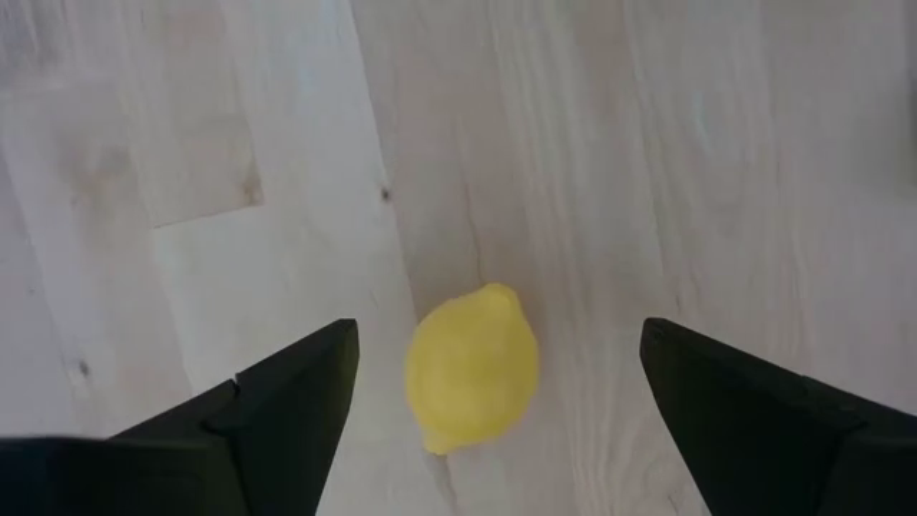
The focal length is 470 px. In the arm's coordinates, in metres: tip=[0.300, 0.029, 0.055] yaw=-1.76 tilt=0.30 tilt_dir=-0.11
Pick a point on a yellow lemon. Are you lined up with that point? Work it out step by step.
Yellow lemon: at (473, 356)
Going straight down, the gripper lands at: (498, 321)
Offset right in the picture ≈ -0.007 m
Offset up in the picture ≈ -0.010 m
Picture right, in the arm's axes = (cos(yaw), sin(yaw)) = (cos(-1.76), sin(-1.76)) = (-0.188, -0.982)
Picture up, in the arm's axes = (-sin(yaw), cos(yaw)) = (0.982, -0.188)
Move = offset right · picture right + offset up · picture up = -0.007 · (-0.188, -0.982) + (-0.010) · (0.982, -0.188) = (-0.009, 0.009) m
Goal = tip + move = (0.300, 0.029) + (-0.009, 0.009) = (0.291, 0.038) m
Length of the move = √((-0.009)² + 0.009²) = 0.013 m
Lined up (within 0.02 m)? 0.013 < 0.02, so yes
